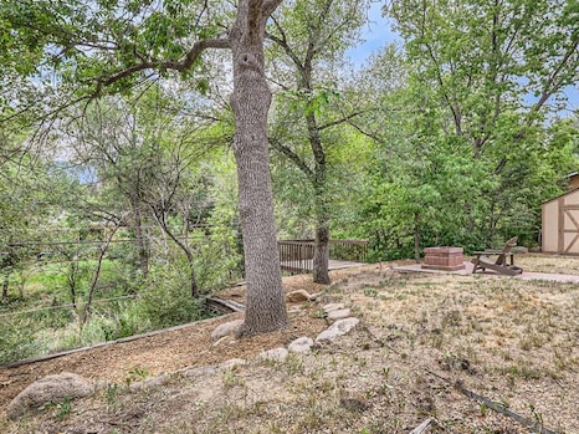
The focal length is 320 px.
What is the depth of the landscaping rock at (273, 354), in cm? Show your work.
Opposite edges: (258, 354), (288, 354)
Physical span: about 31.8 cm
Span in the image = 288 - 258 = 30 px
Distance from the camera = focal length * physical span / span in the image = 320 * 31.8 / 30 = 339.2 cm
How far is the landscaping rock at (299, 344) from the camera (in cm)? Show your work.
Opposite edges: (288, 345), (313, 345)
Physical span: about 28.5 cm
Span in the image = 313 - 288 = 25 px
Distance from the camera = focal length * physical span / span in the image = 320 * 28.5 / 25 = 364.8 cm
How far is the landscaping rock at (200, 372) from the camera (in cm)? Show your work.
Opposite edges: (184, 374), (215, 368)
Physical span: about 32.8 cm
Span in the image = sqrt((215 - 184)^2 + (374 - 368)^2) = 32 px
Distance from the camera = focal length * physical span / span in the image = 320 * 32.8 / 32 = 328.0 cm
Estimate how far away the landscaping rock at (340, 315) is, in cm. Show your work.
Opposite edges: (326, 316), (351, 312)
Physical span: about 36.9 cm
Span in the image = sqrt((351 - 326)^2 + (316 - 312)^2) = 25 px
Distance from the camera = focal length * physical span / span in the image = 320 * 36.9 / 25 = 472.3 cm
